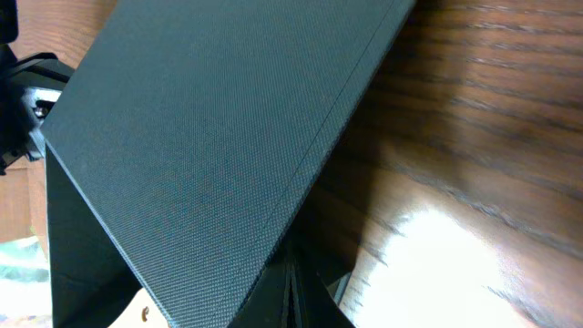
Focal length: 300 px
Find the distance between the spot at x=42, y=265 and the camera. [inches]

It's roughly 32.5 inches from the lens.

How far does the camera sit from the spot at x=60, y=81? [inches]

I'd say 8.7 inches.

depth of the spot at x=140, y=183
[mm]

Looks like 117 millimeters.

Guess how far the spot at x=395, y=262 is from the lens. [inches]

Around 5.0 inches.

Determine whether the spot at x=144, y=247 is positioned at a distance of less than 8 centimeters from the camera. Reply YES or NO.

NO

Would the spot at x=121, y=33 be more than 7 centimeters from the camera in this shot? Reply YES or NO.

YES

